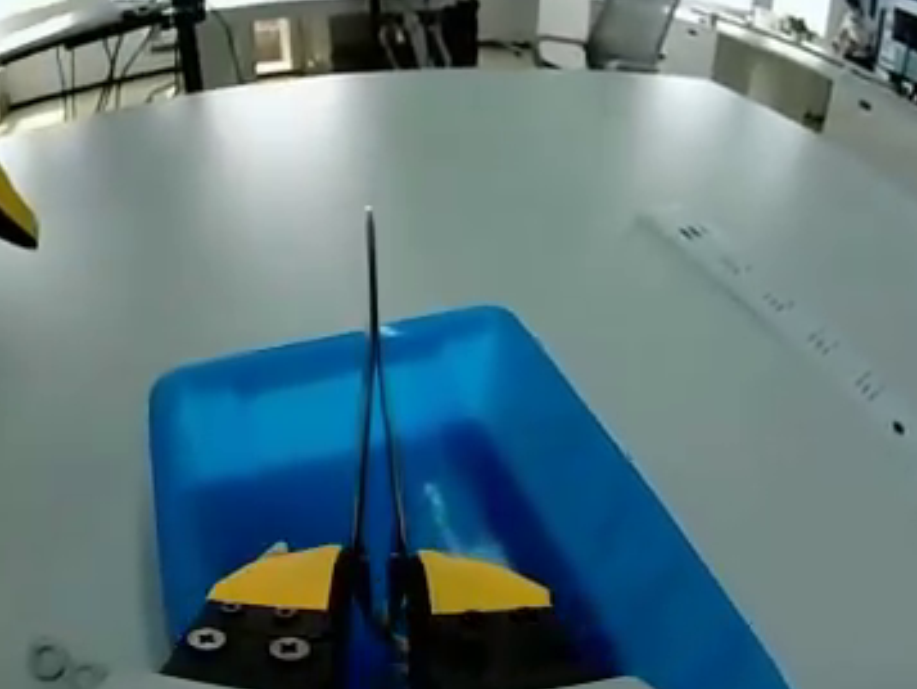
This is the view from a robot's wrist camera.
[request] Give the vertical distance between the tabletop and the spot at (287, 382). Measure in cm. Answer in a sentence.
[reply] Measured up from the tabletop, the spot at (287, 382) is at 4.3 centimetres.
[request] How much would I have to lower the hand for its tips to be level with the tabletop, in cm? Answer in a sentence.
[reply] The fingertips are 3.9 centimetres off the tabletop.
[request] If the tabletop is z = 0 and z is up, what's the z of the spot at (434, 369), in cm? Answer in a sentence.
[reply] Measured up from the tabletop, the spot at (434, 369) is at 3.3 centimetres.
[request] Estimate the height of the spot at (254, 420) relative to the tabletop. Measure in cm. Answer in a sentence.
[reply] Measured up from the tabletop, the spot at (254, 420) is at 3.1 centimetres.
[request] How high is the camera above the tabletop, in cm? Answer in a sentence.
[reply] The lens's height over the tabletop is 16.4 centimetres.
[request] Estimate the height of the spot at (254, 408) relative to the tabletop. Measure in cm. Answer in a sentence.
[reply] The spot at (254, 408) is 3.6 centimetres above the tabletop.
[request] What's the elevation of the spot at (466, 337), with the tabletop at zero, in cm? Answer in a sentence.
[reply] The spot at (466, 337) is 4.4 centimetres above the tabletop.
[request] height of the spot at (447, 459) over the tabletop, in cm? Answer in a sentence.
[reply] The spot at (447, 459) is 0.0 centimetres above the tabletop.
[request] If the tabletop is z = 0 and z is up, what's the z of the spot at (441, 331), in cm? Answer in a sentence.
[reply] Measured up from the tabletop, the spot at (441, 331) is at 4.7 centimetres.
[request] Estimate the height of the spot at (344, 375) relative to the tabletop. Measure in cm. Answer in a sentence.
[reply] Measured up from the tabletop, the spot at (344, 375) is at 4.0 centimetres.
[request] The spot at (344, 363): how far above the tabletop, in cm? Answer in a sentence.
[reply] The spot at (344, 363) is 4.4 centimetres above the tabletop.
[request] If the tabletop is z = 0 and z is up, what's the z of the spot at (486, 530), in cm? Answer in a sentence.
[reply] The spot at (486, 530) is 0.0 centimetres above the tabletop.
